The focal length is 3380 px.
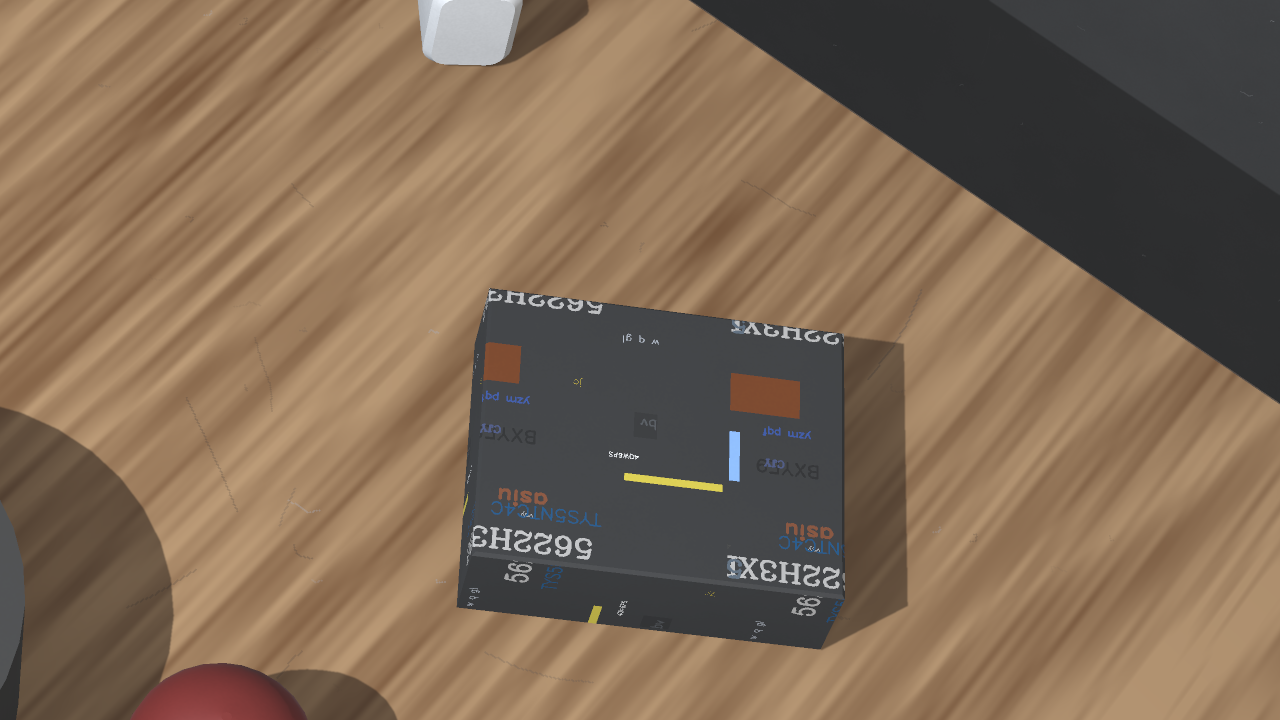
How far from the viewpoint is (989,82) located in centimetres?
136.8

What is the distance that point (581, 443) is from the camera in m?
0.799

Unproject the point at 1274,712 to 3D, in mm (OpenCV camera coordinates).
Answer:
(155, 86, 826)

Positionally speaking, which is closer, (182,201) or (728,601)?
(728,601)

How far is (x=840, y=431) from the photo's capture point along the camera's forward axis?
814 millimetres

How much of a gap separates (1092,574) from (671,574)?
0.386ft

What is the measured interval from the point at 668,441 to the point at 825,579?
5.0 cm

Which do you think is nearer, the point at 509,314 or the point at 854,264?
the point at 509,314

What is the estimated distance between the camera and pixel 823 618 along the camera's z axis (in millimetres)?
798

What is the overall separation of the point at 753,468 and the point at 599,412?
1.54 inches

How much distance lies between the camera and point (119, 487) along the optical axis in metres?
0.800

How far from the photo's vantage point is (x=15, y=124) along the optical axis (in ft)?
2.791

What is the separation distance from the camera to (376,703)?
0.782 metres

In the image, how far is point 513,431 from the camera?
79.7 centimetres

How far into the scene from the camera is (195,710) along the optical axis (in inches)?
28.62

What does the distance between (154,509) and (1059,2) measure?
2.000ft

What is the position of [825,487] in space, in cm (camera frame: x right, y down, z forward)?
(4.4, 3.0, 80.5)

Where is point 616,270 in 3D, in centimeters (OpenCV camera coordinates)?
(-0.6, -2.3, 86.0)

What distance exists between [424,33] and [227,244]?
0.080 m

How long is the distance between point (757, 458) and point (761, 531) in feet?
0.066
